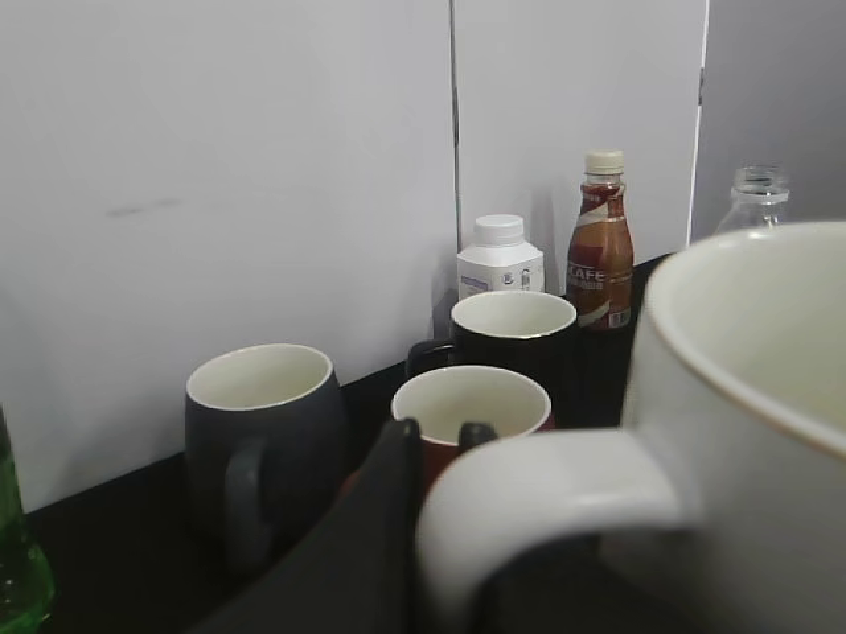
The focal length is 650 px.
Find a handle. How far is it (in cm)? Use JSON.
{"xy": [247, 531], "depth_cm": 29.5}
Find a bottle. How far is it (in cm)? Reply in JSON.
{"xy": [600, 258], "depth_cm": 56.5}
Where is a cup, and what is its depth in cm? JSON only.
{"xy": [266, 419], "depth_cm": 32.0}
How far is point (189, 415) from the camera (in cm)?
33.7
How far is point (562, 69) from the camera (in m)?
0.608
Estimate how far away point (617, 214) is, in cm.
56.7
